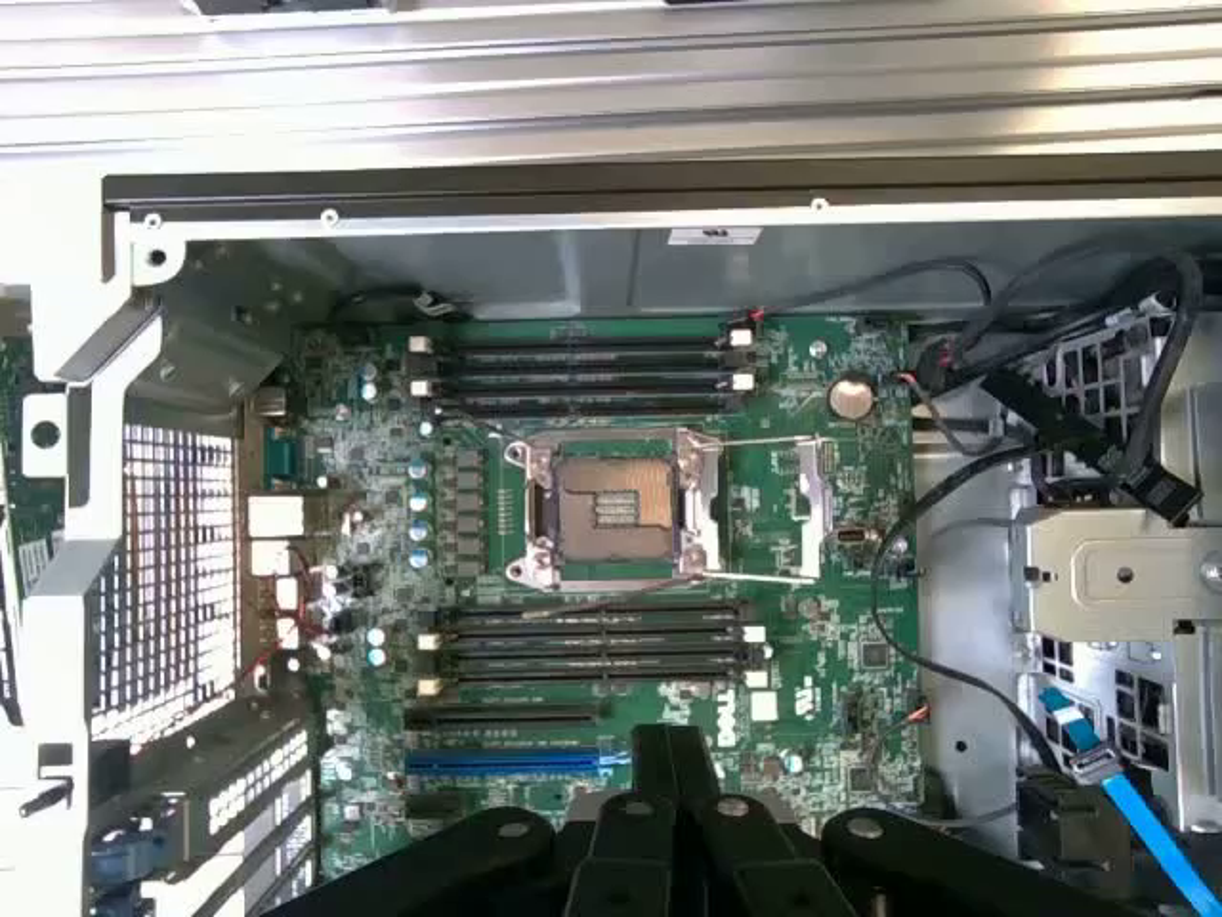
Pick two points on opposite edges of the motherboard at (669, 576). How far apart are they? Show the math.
True size ≈ 26.8 cm
Edge pixels: (301, 604), (868, 561)
Apparent size = sqrt((868 - 301)^2 + (604 - 561)^2) = 569 px
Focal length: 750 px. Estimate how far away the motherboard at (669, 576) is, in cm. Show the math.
Depth = focal length * true size / apparent size = 750 * 26.8 / 569 = 35.3 cm
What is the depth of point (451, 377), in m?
0.357
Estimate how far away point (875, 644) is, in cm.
35.6
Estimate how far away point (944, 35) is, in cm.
37.9
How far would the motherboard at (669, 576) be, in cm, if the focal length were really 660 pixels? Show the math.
Depth = focal length * true size / apparent size = 660 * 26.8 / 569 = 31.1 cm
